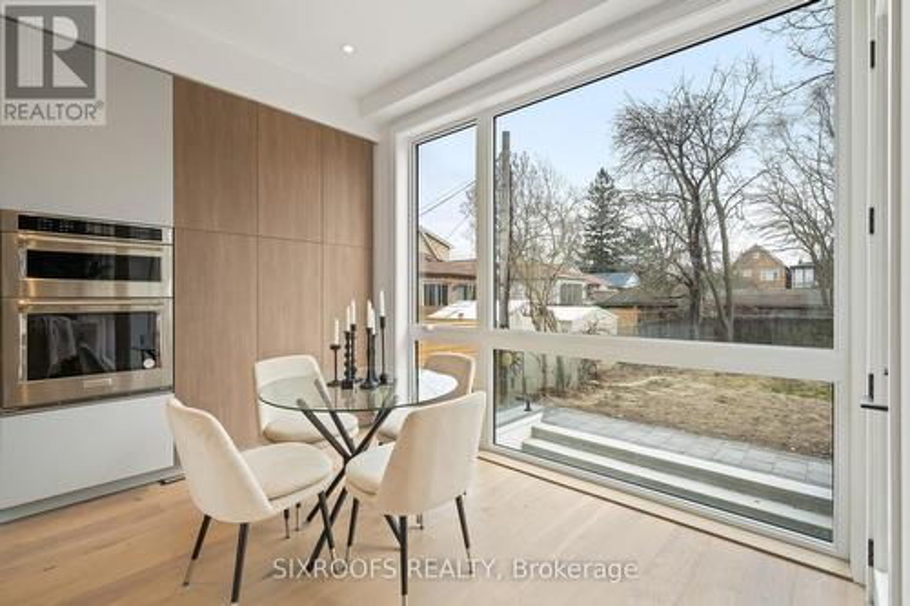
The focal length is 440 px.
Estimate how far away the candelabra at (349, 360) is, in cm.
253.1
